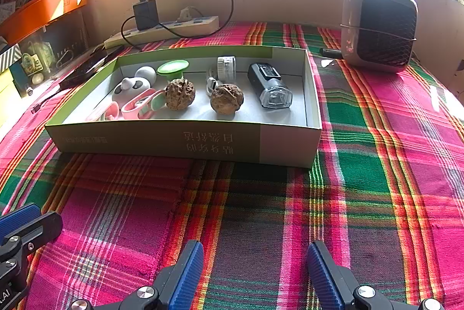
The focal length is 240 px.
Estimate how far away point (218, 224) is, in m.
0.14
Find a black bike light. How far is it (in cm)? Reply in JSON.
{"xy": [269, 85], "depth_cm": 19.3}
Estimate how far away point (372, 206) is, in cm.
14.2
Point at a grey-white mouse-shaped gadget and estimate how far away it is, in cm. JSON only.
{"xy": [131, 85], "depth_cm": 20.7}
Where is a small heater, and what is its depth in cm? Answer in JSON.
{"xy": [380, 27], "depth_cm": 22.5}
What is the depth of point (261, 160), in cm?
16.0
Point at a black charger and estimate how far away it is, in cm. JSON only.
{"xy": [146, 14], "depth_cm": 35.7}
